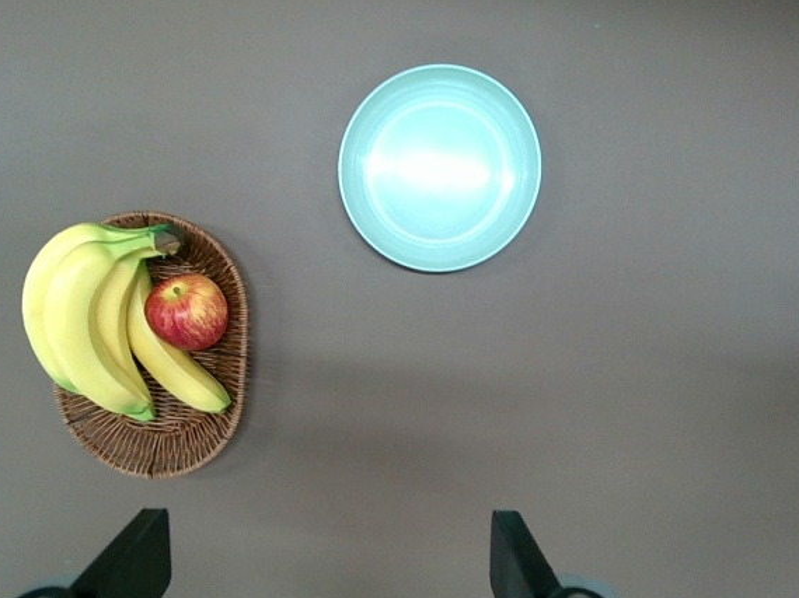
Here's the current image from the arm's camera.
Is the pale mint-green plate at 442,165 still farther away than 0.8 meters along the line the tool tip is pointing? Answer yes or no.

no

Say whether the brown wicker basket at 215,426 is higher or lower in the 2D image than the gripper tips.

higher

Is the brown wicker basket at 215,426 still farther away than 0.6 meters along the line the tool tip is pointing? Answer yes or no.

no

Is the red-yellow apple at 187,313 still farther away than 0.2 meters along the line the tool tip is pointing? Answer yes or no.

yes

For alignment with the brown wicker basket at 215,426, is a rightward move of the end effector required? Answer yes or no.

no

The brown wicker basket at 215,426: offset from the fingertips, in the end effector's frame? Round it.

left 15 centimeters, down 9 centimeters and forward 41 centimeters

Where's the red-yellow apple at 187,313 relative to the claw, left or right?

left

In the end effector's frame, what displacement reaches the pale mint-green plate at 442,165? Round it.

right 9 centimeters, up 18 centimeters and forward 40 centimeters

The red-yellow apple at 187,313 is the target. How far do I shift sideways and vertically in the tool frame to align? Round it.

left 16 centimeters and up 4 centimeters

